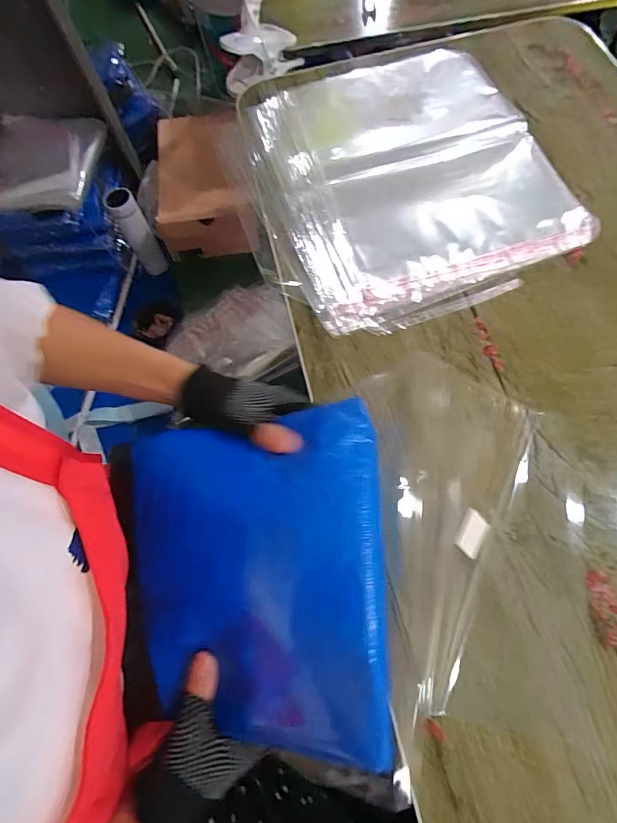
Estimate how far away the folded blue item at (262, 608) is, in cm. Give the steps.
Edge pixels: (339, 400), (362, 772)
Physical span ~ 29.2 cm
Span in pixels = sqrt((362 - 339)**2 + (772 - 400)**2) = 373 px
Focal length ~ 430 px
Depth = focal length * physical span / span in pixels = 430 * 29.2 / 373 = 33.7 cm
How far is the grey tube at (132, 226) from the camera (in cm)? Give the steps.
Edge pixels: (112, 189), (159, 275)
Physical span ~ 24.7 cm
Span in pixels = sqrt((159 - 112)**2 + (275 - 189)**2) = 98 px
Depth = focal length * physical span / span in pixels = 430 * 24.7 / 98 = 108.4 cm
